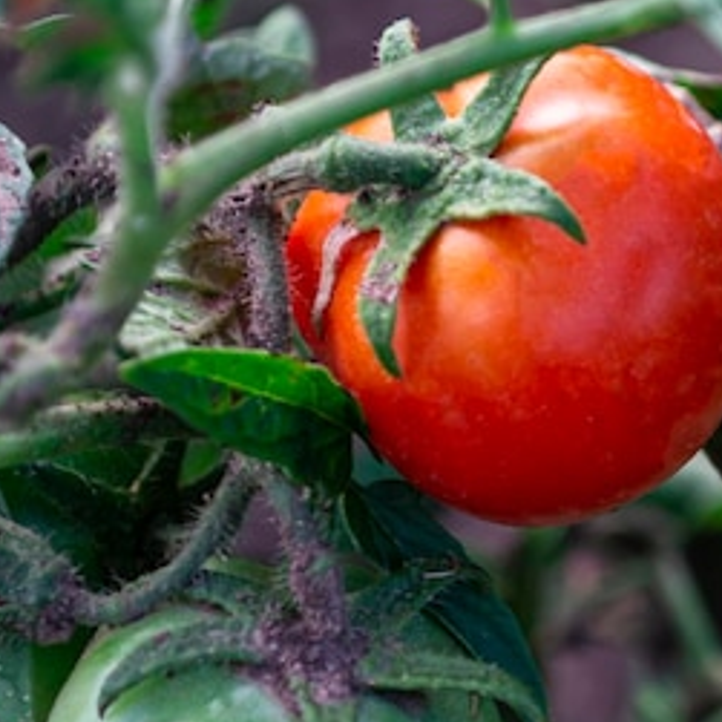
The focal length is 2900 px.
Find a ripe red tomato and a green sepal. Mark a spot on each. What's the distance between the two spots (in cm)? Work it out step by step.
Ripe red tomato: pixel (553, 306), depth: about 39.4 cm
Green sepal: pixel (444, 191), depth: about 40.0 cm
Gap across the image: about 2.2 cm
Depth gap = 40.0 - 39.4 = 0.6 cm
Straight-line distance = sqrt(gap across the image^2 + depth gap^2) = sqrt(2.2^2 + 0.6^2) = 2.3 cm
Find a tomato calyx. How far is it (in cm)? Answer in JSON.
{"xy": [320, 648], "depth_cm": 40.4}
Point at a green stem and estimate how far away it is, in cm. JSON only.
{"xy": [274, 145], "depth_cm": 35.4}
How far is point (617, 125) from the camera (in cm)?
40.5
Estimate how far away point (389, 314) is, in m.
0.393
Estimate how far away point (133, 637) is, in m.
0.413
